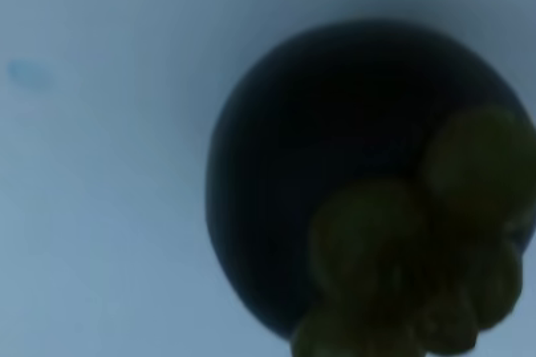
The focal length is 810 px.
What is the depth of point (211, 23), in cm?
19.4
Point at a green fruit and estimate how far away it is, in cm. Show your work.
Pixel: (487, 161)
Edge pixels: (447, 122), (532, 218)
Apparent size = √((532 − 447)² + (218 − 122)²) = 128 px
Real size ≈ 2.3 cm
Distance from the camera = focal length × real size ÷ apparent size = 810 × 2.3 ÷ 128 = 14.6 cm
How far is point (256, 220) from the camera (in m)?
0.162
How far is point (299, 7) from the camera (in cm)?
19.2
